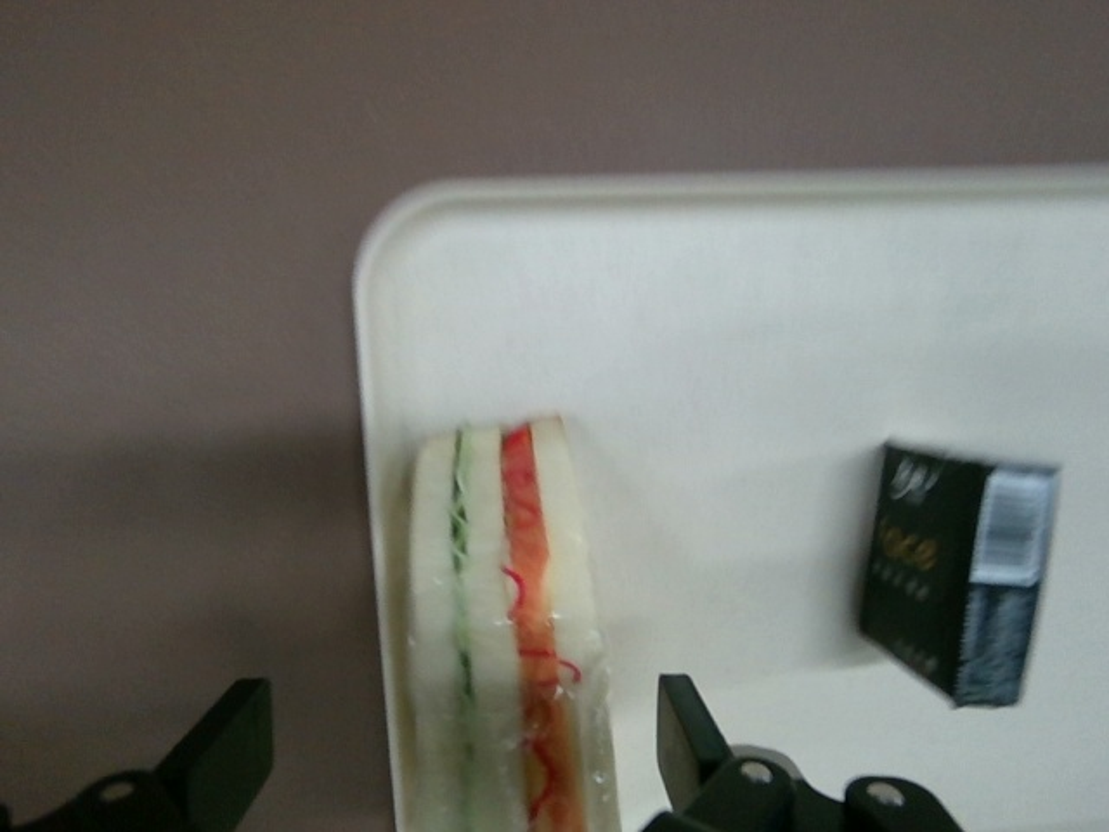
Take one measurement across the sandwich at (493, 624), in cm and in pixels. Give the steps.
Physical size: about 5.1 cm
Edges: (411, 626), (598, 623)
Apparent size = sqrt((598 - 411)^2 + (626 - 623)^2) = 187 px
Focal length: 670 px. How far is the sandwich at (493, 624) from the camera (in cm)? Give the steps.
Distance from the camera = focal length * physical size / apparent size = 670 * 5.1 / 187 = 18.3 cm
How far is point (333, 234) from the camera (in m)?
0.226
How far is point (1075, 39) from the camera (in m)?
0.243
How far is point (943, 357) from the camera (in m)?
0.248
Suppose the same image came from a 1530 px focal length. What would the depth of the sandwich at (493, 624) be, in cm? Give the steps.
Distance from the camera = focal length * physical size / apparent size = 1530 * 5.1 / 187 = 41.7 cm
